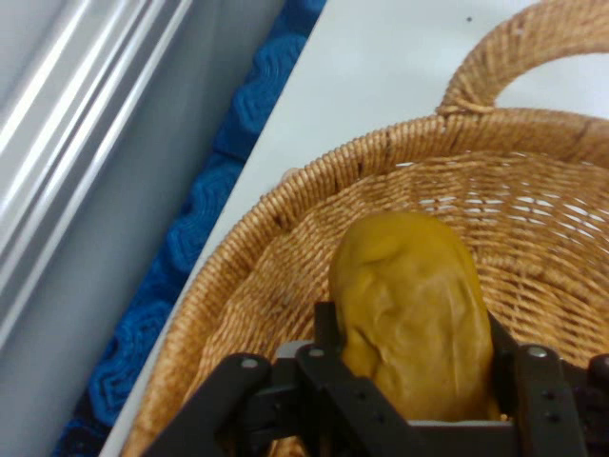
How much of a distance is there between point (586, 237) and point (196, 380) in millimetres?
185

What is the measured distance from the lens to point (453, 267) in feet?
0.510

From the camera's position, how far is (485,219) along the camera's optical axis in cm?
27.7

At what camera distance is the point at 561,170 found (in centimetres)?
24.6

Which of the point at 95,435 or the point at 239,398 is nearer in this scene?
the point at 239,398

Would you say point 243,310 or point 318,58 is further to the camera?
point 318,58

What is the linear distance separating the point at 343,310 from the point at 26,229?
33.3cm

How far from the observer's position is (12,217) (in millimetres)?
402

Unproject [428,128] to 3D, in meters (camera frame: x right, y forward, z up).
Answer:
(0.049, 0.229, 0.040)

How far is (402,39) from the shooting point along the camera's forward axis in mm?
348

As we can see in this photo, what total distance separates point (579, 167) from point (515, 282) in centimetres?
6.5

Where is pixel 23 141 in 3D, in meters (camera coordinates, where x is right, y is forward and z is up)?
(-0.194, 0.401, 0.060)

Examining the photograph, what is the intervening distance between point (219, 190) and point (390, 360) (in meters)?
0.454

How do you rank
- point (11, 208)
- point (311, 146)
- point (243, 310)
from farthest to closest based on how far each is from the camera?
point (11, 208)
point (311, 146)
point (243, 310)

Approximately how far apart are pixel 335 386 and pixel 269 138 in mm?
245

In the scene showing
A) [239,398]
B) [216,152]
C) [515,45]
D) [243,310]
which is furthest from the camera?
[216,152]

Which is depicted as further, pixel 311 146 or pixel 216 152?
pixel 216 152

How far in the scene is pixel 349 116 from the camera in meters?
0.337

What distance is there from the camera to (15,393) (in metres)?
0.498

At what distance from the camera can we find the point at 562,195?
25.8cm

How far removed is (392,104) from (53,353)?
15.22 inches

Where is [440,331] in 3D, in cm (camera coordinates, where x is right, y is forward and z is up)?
(3.4, 14.7, -2.7)

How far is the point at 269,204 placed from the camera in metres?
0.229
